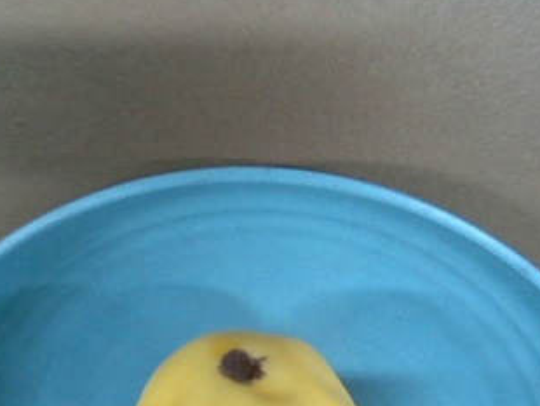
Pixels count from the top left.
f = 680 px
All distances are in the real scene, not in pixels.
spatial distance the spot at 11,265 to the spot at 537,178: 12.6 cm
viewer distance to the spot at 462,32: 15.5 cm
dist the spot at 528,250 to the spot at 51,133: 12.2 cm
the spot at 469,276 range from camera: 15.5 cm
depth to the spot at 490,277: 15.3 cm
